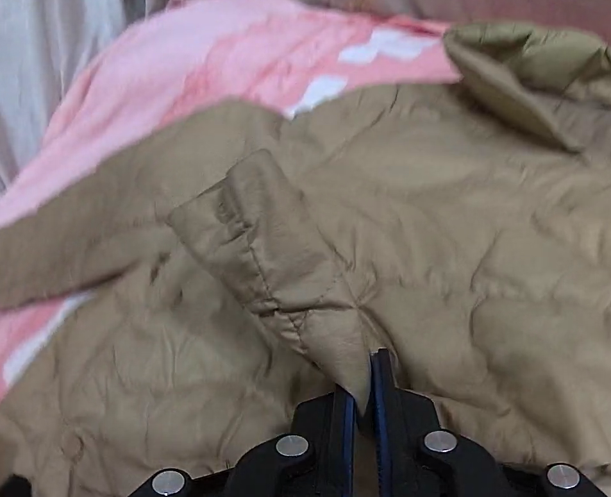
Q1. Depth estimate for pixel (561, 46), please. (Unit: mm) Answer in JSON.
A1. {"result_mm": 236}

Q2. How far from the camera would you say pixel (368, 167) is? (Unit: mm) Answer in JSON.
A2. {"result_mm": 238}

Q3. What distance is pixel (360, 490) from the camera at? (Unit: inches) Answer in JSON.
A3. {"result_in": 4.1}

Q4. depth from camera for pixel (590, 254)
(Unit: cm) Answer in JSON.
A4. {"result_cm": 16.0}

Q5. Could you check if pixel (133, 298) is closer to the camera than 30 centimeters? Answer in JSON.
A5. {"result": true}

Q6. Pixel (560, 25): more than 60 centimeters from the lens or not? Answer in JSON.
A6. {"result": false}

